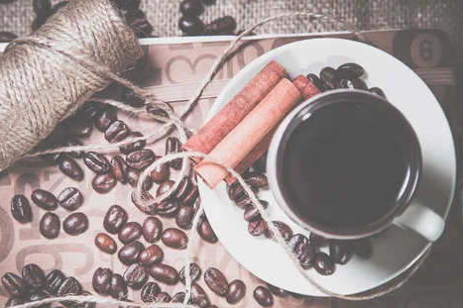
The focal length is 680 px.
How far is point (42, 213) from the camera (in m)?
0.375
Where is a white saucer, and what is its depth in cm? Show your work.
Pixel: (388, 241)
Edge pixels: (285, 288), (398, 60)
Apparent size = sqrt((398 - 285)**2 + (288 - 60)**2) = 254 px
Real size ~ 12.3 cm
Distance = focal length * real size / apparent size = 680 * 12.3 / 254 = 32.9 cm
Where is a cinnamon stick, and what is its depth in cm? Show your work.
Pixel: (249, 132)
Edge pixels: (203, 179), (293, 85)
Apparent size = sqrt((293 - 203)**2 + (179 - 85)**2) = 130 px
Real size ~ 6.2 cm
Distance = focal length * real size / apparent size = 680 * 6.2 / 130 = 32.4 cm
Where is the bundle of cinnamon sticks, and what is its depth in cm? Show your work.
Pixel: (248, 123)
Edge pixels: (197, 173), (299, 75)
Apparent size = sqrt((299 - 197)**2 + (173 - 75)**2) = 141 px
Real size ~ 6.8 cm
Distance = focal length * real size / apparent size = 680 * 6.8 / 141 = 32.8 cm
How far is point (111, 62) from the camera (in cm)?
34.4
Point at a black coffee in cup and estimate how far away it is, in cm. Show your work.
Pixel: (348, 163)
Edge pixels: (285, 197), (412, 131)
Apparent size = sqrt((412 - 285)**2 + (197 - 131)**2) = 143 px
Real size ~ 6.3 cm
Distance = focal length * real size / apparent size = 680 * 6.3 / 143 = 30.0 cm
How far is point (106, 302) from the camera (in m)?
0.356
